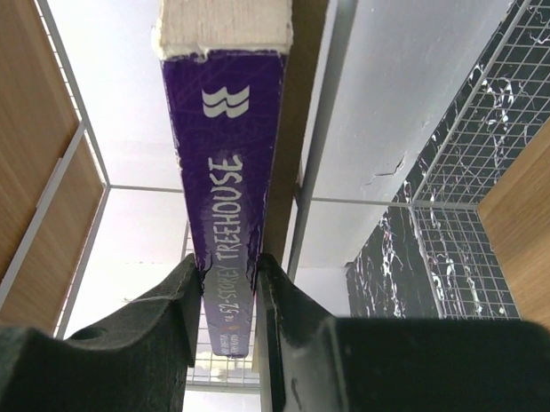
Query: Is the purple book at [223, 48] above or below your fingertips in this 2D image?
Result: above
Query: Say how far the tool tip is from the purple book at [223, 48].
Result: 10.0 cm
